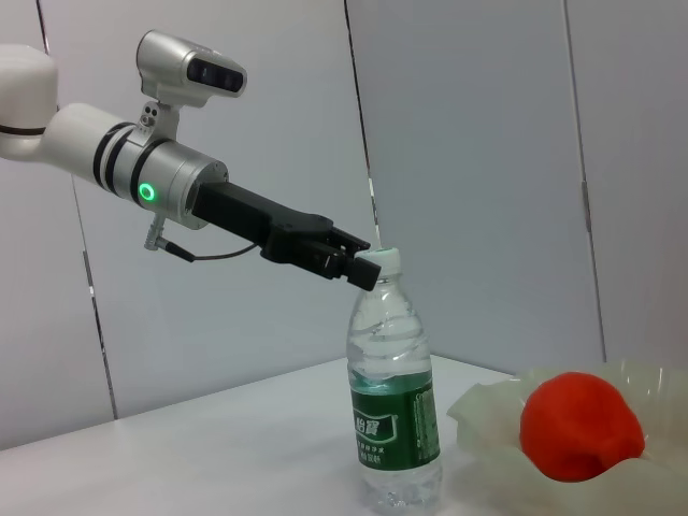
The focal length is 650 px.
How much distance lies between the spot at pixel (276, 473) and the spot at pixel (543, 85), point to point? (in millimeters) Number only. 442
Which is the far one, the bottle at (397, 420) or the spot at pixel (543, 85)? spot at pixel (543, 85)
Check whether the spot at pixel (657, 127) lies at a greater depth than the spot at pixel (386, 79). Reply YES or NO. NO
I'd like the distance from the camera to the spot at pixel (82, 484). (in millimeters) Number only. 612
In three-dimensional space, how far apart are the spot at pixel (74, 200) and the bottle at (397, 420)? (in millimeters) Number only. 538
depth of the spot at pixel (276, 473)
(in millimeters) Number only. 571
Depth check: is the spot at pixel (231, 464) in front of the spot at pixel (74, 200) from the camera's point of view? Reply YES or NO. YES
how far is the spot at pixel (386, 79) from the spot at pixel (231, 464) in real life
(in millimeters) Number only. 541
